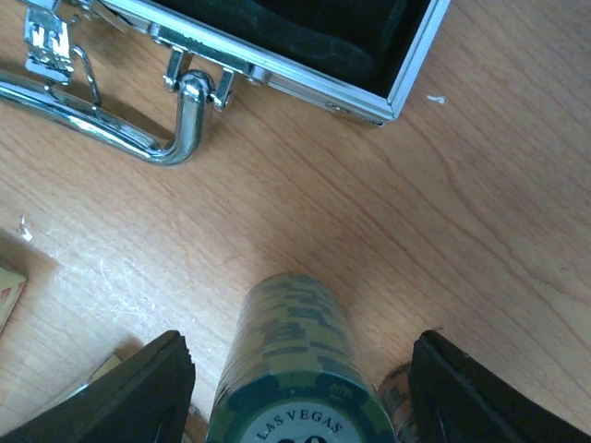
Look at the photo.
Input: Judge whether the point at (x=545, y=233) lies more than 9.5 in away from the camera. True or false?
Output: false
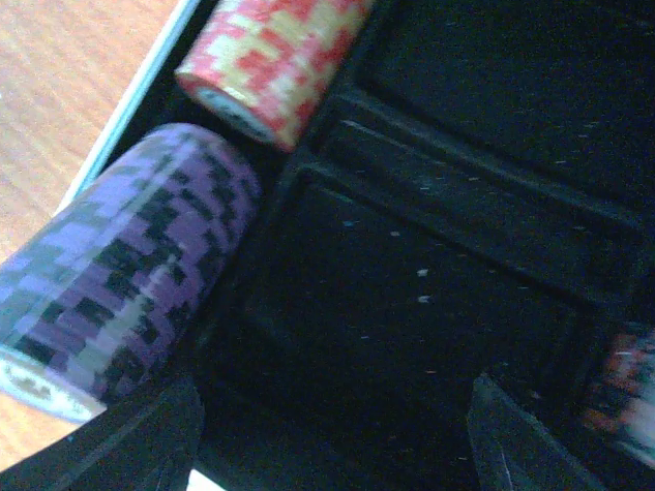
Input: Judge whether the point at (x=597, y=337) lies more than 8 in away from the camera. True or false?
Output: false
